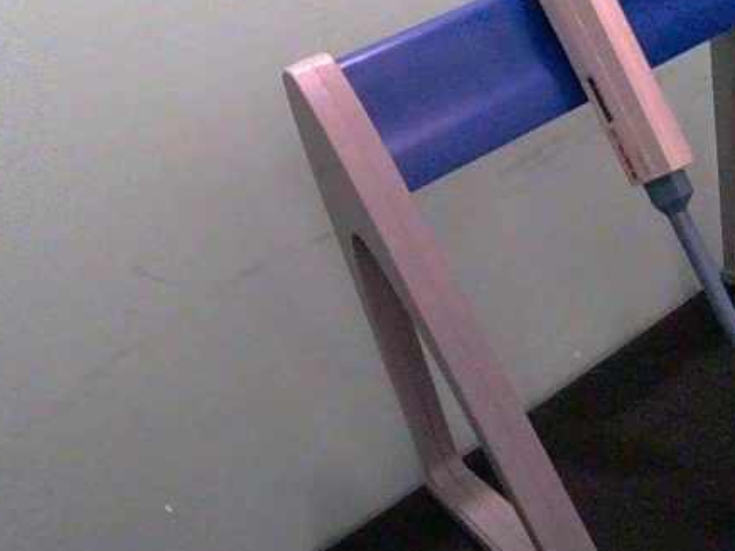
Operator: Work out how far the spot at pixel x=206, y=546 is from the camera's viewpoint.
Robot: 425 millimetres from the camera.
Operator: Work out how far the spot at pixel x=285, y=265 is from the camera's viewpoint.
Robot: 392 millimetres from the camera.
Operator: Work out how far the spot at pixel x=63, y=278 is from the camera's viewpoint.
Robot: 357 millimetres from the camera.
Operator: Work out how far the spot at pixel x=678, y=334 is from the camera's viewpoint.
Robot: 365 millimetres from the camera.
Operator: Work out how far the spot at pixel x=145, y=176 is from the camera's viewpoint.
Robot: 355 millimetres from the camera.
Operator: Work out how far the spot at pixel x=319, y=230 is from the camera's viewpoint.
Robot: 393 millimetres from the camera.
